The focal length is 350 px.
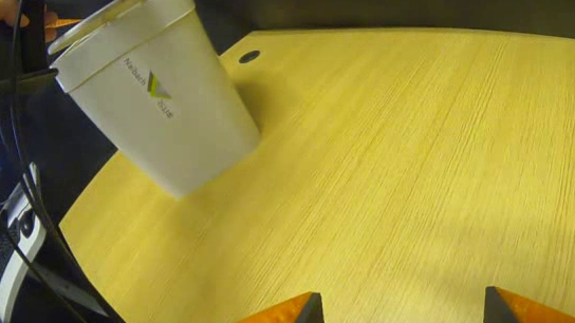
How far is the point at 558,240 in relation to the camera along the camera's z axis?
0.231 m

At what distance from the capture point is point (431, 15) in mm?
515

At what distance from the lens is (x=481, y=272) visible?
25.6cm

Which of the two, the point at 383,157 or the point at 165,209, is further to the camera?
the point at 165,209

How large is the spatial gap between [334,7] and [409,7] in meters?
0.161

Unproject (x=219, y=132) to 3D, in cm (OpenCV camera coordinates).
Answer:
(-10.0, -4.5, 48.1)

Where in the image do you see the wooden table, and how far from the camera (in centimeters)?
(465, 179), 32.7 centimeters

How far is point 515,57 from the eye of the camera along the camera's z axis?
0.414 meters

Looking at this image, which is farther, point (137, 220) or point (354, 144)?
point (137, 220)

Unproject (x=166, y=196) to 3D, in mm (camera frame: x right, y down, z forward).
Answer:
(-207, 66, 541)

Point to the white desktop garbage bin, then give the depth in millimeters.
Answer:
(158, 83), 403 millimeters

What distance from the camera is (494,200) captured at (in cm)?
29.4

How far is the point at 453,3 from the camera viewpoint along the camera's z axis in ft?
1.524

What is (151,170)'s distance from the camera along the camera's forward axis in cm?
48.8

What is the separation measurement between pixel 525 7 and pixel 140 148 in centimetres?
63.7

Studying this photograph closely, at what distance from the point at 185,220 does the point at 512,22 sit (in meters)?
0.633

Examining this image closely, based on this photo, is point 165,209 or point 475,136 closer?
point 475,136

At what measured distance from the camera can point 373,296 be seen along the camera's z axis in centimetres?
29.4

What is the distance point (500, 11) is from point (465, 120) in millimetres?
258
